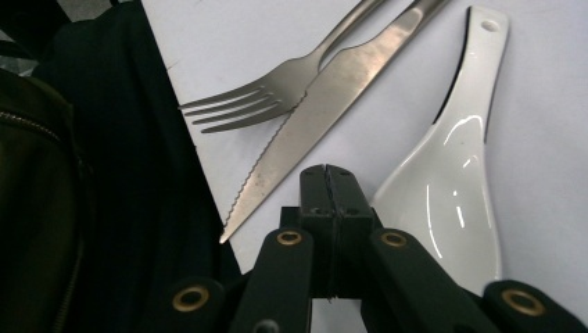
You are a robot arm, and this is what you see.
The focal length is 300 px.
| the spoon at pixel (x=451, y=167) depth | 0.105m |
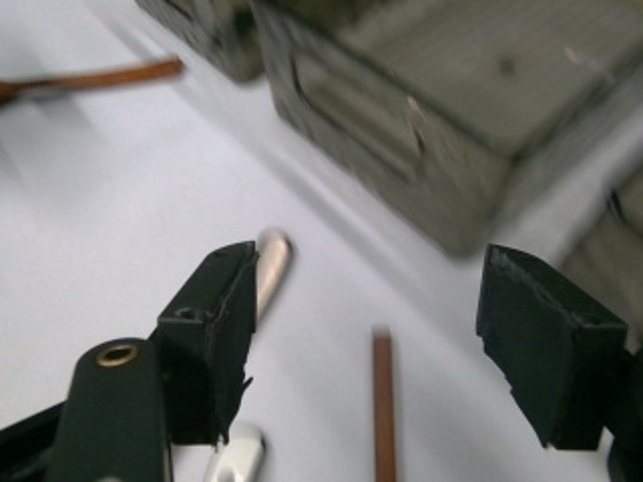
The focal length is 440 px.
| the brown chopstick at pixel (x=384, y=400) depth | 0.172m |
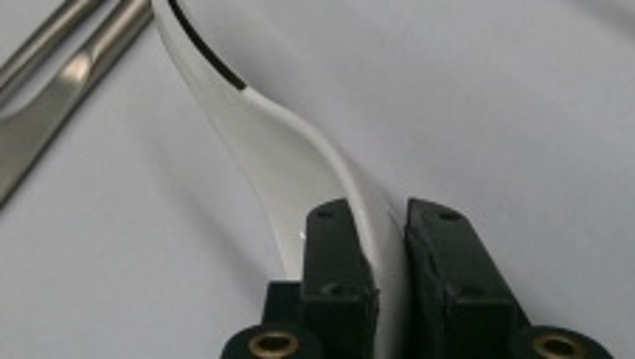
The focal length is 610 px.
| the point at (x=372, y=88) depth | 0.178m |
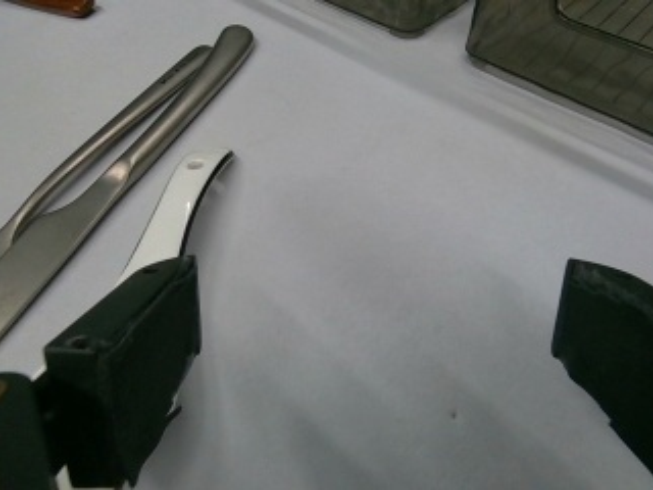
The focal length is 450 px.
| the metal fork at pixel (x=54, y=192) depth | 0.172m |
